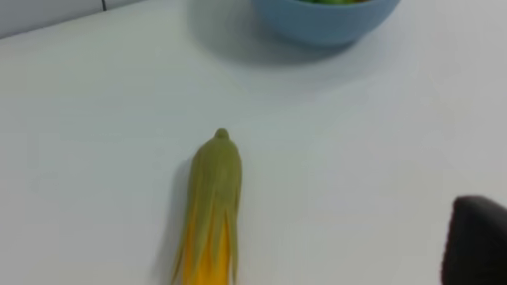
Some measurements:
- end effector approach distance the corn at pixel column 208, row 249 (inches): 12.0
